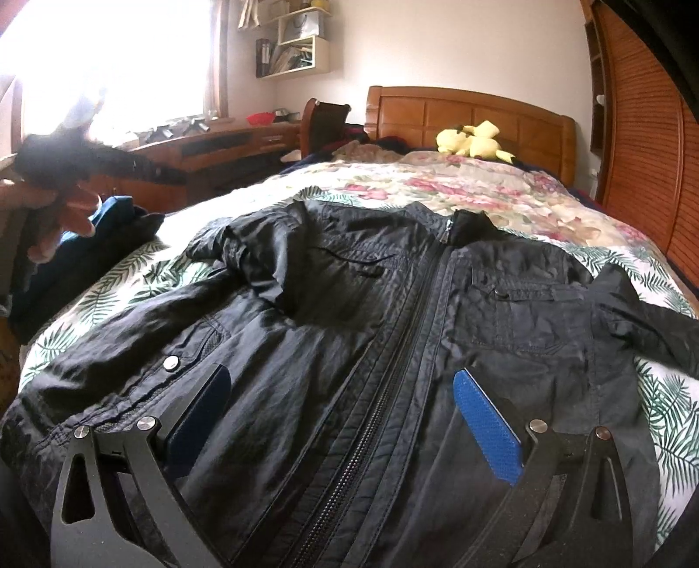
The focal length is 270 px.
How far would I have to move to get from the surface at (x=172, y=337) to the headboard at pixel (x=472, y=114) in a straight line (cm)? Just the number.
186.1
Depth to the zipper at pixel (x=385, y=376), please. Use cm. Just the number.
18.7
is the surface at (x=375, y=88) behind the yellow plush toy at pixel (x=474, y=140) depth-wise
yes
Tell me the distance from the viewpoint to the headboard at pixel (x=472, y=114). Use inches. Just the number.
50.5
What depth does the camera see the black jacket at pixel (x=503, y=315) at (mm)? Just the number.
242
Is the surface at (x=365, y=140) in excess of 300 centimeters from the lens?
no
